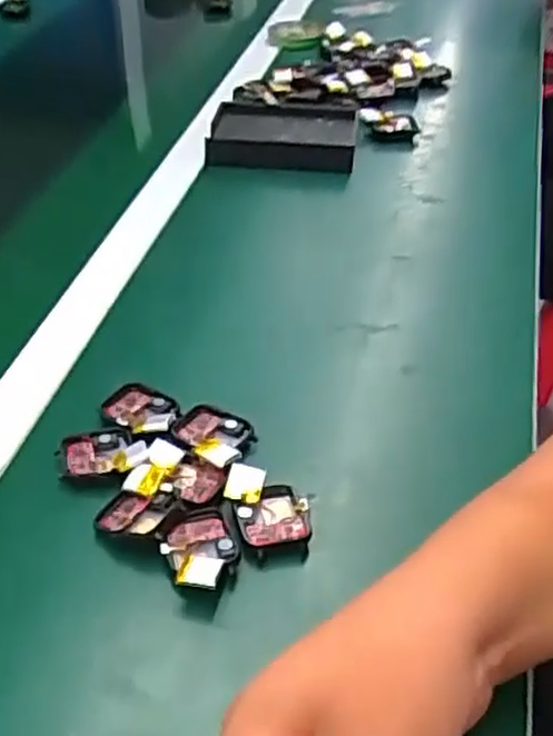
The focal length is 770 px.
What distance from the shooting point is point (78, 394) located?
19.26 inches

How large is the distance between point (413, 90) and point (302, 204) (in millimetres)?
268

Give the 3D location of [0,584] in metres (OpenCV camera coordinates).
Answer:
(-0.140, 0.109, 0.368)

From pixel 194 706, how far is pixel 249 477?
0.136 meters

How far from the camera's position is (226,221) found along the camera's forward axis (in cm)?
68.7

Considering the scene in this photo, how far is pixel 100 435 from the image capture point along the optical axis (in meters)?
0.457

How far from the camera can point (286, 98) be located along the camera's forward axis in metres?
0.880

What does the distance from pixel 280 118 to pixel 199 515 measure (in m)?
0.526

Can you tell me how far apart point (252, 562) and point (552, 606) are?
15.2 centimetres

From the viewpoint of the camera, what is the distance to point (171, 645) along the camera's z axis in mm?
353

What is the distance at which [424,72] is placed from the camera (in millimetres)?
955

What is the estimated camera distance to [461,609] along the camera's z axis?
265 millimetres

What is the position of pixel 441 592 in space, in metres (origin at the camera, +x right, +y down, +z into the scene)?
(0.058, 0.081, 0.273)

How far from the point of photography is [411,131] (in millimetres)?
839

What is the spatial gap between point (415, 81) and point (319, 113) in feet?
0.499

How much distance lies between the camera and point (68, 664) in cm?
34.0

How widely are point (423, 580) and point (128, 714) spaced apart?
0.150 meters

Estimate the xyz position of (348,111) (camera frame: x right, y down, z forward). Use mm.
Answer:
(66, -240, 862)
